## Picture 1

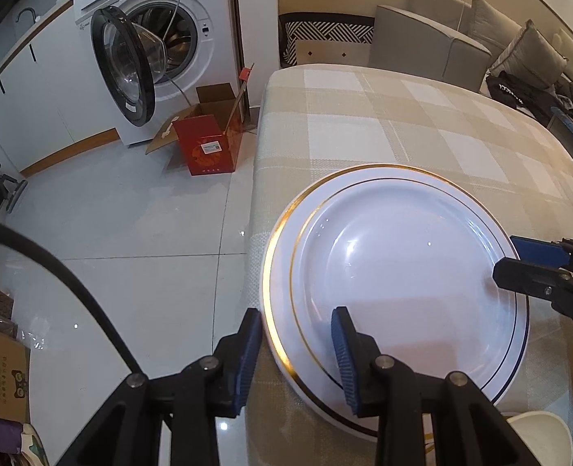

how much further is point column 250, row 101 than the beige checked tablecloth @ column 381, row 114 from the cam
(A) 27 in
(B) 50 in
(A)
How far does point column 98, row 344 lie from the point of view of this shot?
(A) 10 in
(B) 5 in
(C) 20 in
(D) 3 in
(C)
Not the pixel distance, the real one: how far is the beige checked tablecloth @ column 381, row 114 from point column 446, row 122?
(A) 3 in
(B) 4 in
(B)
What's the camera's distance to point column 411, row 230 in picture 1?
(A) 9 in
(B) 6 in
(B)
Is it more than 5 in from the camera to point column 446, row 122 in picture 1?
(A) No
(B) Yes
(B)
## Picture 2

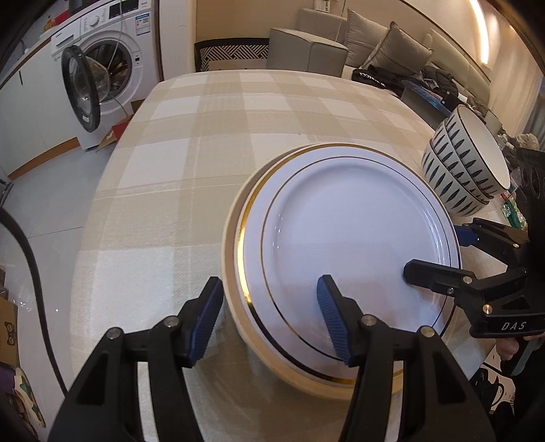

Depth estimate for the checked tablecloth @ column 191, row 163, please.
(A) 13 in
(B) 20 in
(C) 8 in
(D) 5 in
(C)
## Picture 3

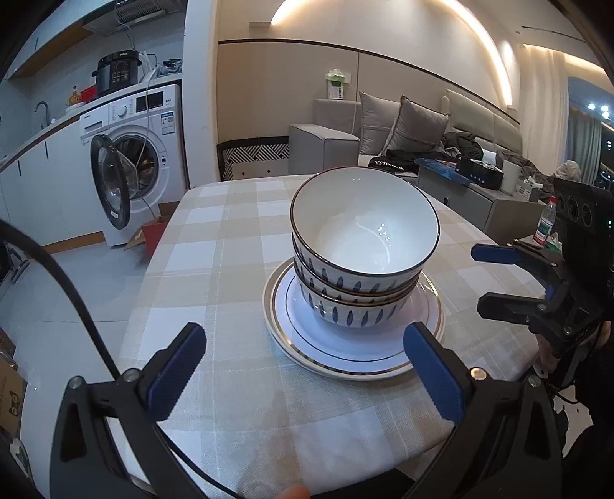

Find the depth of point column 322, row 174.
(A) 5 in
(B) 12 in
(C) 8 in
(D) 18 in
(C)
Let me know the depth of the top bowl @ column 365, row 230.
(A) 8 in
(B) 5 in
(A)
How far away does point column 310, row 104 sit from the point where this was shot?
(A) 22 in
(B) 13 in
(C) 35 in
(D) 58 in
(D)
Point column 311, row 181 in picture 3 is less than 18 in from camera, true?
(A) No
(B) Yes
(B)
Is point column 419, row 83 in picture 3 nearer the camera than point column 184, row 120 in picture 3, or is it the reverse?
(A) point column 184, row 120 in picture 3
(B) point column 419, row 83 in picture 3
(A)
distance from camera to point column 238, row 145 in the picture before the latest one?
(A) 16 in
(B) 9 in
(B)
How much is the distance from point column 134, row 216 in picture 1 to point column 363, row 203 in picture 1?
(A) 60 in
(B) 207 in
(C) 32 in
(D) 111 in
(C)
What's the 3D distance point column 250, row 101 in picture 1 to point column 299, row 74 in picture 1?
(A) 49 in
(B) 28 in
(B)
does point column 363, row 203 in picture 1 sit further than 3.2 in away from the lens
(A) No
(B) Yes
(B)
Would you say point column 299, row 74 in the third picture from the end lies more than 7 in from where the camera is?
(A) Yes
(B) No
(A)
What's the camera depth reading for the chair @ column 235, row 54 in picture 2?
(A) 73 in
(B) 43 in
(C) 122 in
(B)
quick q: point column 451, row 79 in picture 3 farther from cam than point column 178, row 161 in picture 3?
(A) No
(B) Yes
(B)
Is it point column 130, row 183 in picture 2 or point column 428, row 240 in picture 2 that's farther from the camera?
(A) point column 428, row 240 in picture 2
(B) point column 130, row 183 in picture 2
(B)
